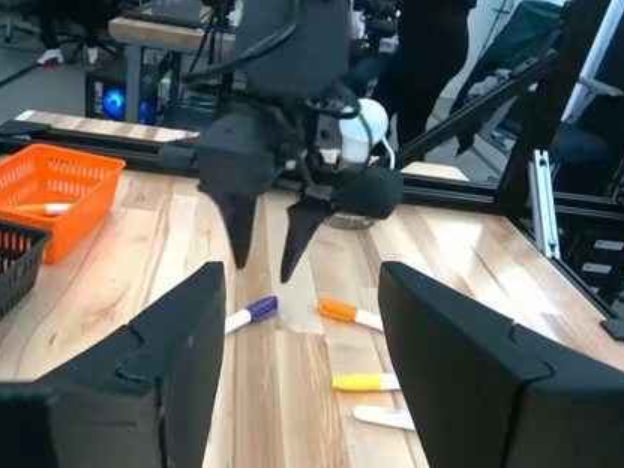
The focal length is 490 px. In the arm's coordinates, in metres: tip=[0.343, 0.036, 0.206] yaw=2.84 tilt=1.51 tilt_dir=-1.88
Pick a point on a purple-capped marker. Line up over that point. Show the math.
Purple-capped marker: pixel (252, 314)
Spot straight below the gripper: below the picture
Error right in the picture ≈ -0.001 m
Error up in the picture ≈ 0.256 m
Picture right, in the arm's axes = (cos(yaw), sin(yaw)) = (cos(2.84), sin(2.84)) = (-0.955, 0.297)
Picture up, in the arm's axes = (-sin(yaw), cos(yaw)) = (-0.297, -0.955)
Move = error right × picture right + error up × picture up = -0.001 × (-0.955, 0.297) + 0.256 × (-0.297, -0.955) = (-0.075, -0.245) m
Target = tip + move = (0.343, 0.036) + (-0.075, -0.245) = (0.268, -0.209) m
Distance to move = √((-0.075)² + (-0.245)²) = 0.256 m
Lined up already (within 0.02 m)? 0.256 ≥ 0.02, so no
